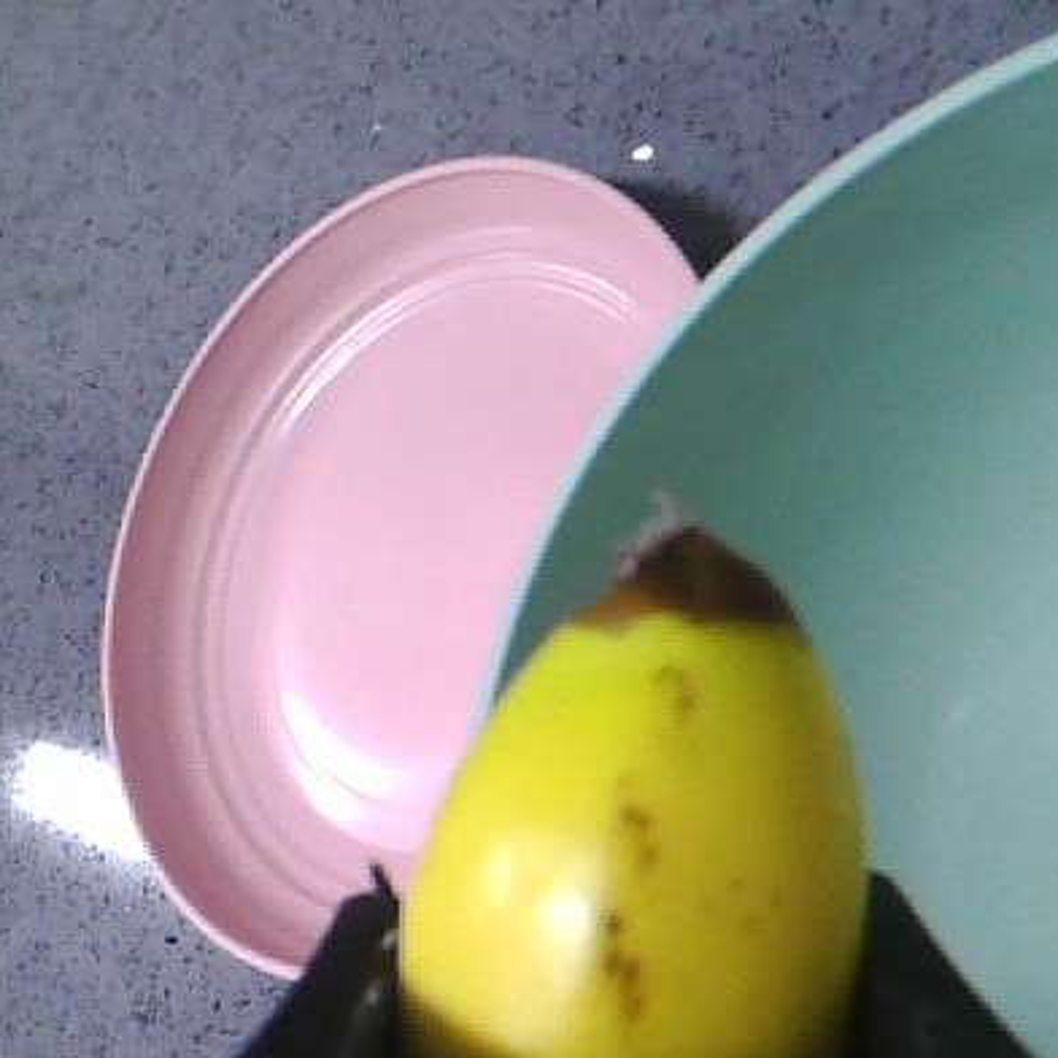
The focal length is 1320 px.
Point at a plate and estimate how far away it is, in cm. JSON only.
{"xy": [371, 433], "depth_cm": 35.5}
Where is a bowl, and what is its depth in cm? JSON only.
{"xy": [1048, 398], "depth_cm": 20.9}
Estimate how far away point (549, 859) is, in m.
0.088
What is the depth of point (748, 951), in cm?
8.7
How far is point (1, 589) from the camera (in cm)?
44.6
